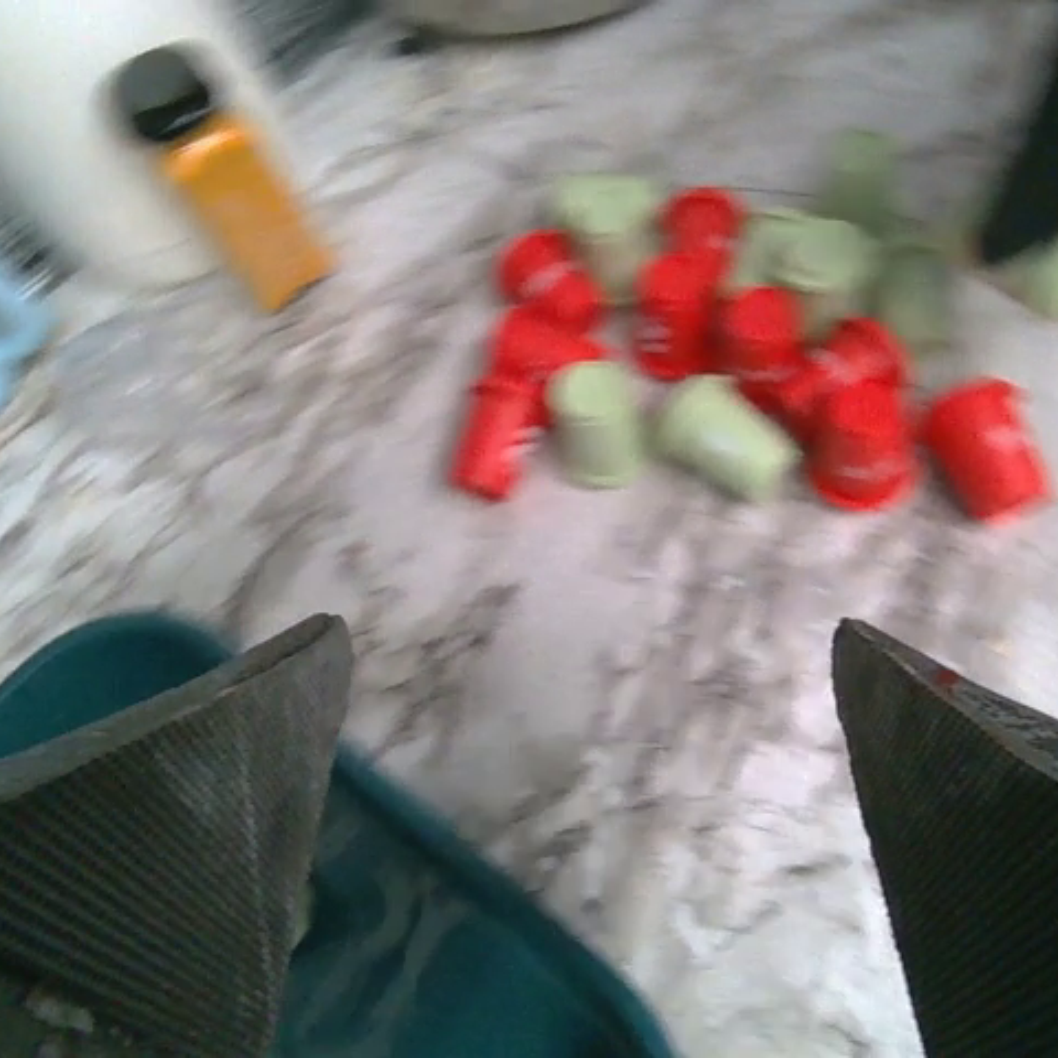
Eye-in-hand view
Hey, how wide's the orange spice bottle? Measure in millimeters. about 38 mm
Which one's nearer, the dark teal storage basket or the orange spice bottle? the dark teal storage basket
